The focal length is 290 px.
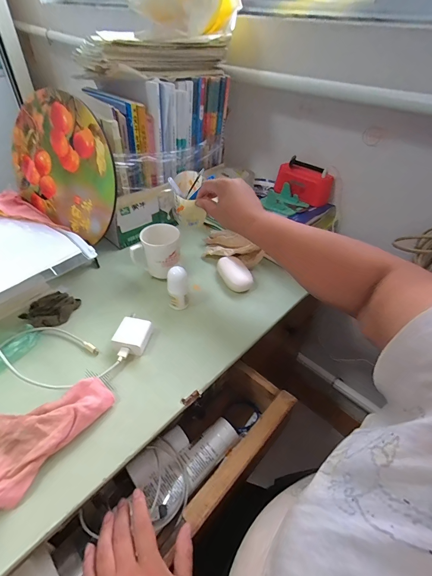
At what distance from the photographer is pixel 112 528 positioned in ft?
1.13

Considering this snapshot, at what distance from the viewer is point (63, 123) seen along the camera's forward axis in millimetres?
519

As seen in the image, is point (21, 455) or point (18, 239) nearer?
point (21, 455)

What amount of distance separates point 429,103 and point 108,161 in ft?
1.79

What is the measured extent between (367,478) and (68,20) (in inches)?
70.15

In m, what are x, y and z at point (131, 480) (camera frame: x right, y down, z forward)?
(-0.132, 0.301, 0.460)

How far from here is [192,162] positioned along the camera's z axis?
2.396 feet

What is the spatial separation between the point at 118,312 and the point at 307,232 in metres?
0.35

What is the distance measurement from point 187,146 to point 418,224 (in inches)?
24.05

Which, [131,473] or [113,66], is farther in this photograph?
[113,66]

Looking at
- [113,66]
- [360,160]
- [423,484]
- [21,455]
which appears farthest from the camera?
[360,160]

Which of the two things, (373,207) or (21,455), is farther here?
(373,207)

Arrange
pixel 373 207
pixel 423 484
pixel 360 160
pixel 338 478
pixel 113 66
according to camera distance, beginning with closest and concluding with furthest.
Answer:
pixel 423 484
pixel 338 478
pixel 113 66
pixel 360 160
pixel 373 207

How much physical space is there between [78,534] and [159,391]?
0.21 m

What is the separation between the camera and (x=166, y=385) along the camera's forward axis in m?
0.43

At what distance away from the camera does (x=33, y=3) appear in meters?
1.23

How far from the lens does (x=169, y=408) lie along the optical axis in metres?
0.41

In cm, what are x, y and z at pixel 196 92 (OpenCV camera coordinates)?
(-4.4, -42.8, 64.4)

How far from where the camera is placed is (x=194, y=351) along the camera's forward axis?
0.49 m

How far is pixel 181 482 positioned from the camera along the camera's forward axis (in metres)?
0.45

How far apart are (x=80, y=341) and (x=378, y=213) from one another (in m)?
0.79

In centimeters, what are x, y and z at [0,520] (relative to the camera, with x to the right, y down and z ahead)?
(-22.3, 24.1, 30.5)

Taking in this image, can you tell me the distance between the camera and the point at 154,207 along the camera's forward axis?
68.3cm
